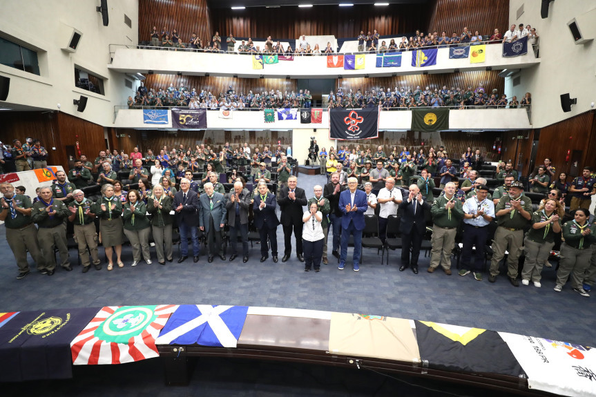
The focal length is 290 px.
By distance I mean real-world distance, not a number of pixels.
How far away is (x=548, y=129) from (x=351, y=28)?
15695 mm

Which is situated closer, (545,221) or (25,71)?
(545,221)

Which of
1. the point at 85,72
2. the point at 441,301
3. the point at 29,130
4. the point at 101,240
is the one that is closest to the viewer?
the point at 441,301

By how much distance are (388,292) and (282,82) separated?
794 inches

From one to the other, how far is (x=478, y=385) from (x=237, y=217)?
191 inches

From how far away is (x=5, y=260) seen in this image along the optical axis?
635 cm

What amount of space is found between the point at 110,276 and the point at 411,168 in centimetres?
997

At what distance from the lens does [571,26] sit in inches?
443

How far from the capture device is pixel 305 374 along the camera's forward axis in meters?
3.22

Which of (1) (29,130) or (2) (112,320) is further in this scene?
(1) (29,130)

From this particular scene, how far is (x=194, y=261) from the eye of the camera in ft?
20.7

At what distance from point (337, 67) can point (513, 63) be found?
9.51 metres

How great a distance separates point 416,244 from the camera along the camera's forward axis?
18.8ft

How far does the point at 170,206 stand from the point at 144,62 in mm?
15516

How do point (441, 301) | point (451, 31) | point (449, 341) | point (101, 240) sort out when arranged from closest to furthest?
point (449, 341)
point (441, 301)
point (101, 240)
point (451, 31)

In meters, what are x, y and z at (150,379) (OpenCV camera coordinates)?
(-1.61, 1.97, 3.15)

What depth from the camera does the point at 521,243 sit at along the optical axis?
527 cm

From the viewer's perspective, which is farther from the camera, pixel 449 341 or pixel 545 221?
pixel 545 221

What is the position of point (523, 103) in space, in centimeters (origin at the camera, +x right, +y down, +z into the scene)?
(1201, -505, 1541)

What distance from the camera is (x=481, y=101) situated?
1634 cm

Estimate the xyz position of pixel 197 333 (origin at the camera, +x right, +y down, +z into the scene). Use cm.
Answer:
(-106, 144, 307)

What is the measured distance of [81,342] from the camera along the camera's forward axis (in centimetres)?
289

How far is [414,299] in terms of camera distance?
191 inches
